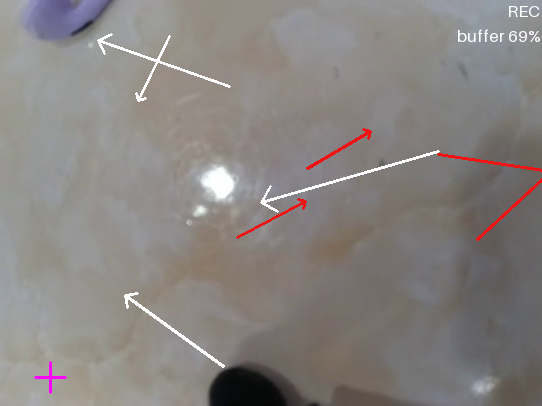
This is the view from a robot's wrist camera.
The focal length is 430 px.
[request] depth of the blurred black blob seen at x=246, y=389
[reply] 10.2 centimetres.
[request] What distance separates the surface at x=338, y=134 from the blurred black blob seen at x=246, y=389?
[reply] 6.7 centimetres.
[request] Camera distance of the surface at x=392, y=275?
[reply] 9.8 centimetres.
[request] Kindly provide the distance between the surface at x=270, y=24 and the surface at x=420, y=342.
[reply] 8.7 centimetres.
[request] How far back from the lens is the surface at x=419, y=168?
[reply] 9.7 centimetres.
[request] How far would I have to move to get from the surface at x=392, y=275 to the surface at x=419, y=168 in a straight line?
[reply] 2.6 centimetres.
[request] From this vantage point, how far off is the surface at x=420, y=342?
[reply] 9.7 centimetres.
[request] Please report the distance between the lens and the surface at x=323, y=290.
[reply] 10.2 centimetres.
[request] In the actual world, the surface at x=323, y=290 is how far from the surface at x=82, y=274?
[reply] 6.8 centimetres.
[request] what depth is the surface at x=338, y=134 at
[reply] 10.1 centimetres.
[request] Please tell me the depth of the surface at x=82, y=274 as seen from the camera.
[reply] 11.7 centimetres.
